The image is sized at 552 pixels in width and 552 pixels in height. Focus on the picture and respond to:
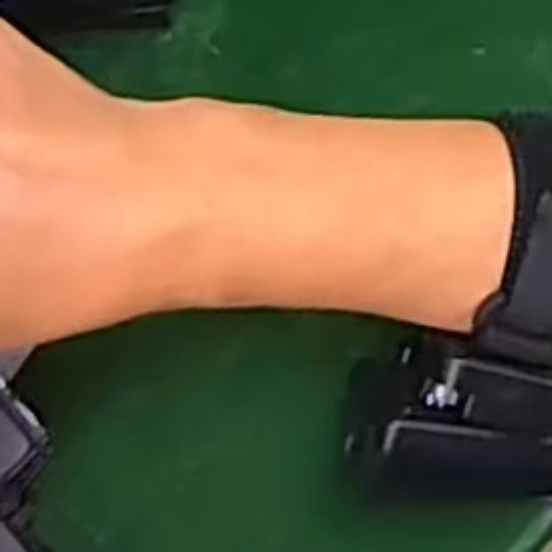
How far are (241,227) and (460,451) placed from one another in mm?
84

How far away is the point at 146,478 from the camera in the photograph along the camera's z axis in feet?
1.21

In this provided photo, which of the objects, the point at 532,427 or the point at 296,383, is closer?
the point at 532,427

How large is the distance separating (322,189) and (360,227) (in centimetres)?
1.4

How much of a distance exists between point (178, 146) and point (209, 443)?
0.11 metres

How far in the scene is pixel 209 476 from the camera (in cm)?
37.0

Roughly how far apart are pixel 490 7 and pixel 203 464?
166mm

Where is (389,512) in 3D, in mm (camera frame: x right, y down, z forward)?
(32, 67, 368)

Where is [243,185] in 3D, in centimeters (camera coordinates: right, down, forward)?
(-0.8, -2.1, 29.6)

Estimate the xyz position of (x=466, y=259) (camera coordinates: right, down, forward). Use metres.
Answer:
(0.046, -0.004, 0.310)

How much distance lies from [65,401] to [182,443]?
0.120ft

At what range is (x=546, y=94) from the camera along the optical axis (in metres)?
0.39

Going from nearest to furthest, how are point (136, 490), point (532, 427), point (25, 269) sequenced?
point (25, 269) < point (532, 427) < point (136, 490)

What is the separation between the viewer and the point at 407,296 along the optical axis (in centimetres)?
31.4

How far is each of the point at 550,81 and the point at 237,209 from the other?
5.51 inches

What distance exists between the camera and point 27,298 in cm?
29.0

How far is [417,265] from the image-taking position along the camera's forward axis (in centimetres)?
30.9

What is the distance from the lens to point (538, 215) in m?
0.30

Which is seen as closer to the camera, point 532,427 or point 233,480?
point 532,427

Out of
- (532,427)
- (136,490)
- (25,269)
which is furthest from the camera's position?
(136,490)

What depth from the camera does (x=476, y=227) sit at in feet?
1.01

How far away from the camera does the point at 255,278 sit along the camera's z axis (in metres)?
0.31

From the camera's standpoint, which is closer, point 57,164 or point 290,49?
point 57,164
